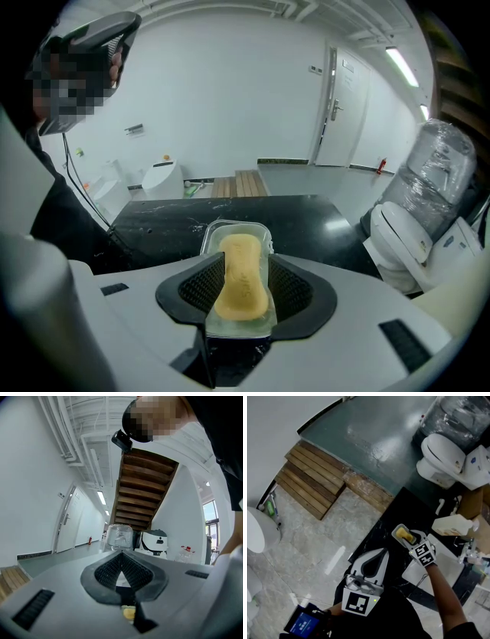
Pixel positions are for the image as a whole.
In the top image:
Prompt: The black counter near x=153, y=223 is how far from the camera? In metres, please. A rough figure will do. Leave out the unit.
Response: 0.2

Prompt: From where this photo was taken, how far away is the surface at x=279, y=137? In metres, please. A rough figure will do. Leave out the unit.
Response: 1.5

Prompt: From this vantage point, how far off is the surface at x=335, y=131? In metres, please. A rough figure will do. Leave out the unit.
Response: 1.5

Prompt: Please verify whether the lens is less than 2 metres from the surface at x=203, y=99.
Response: yes

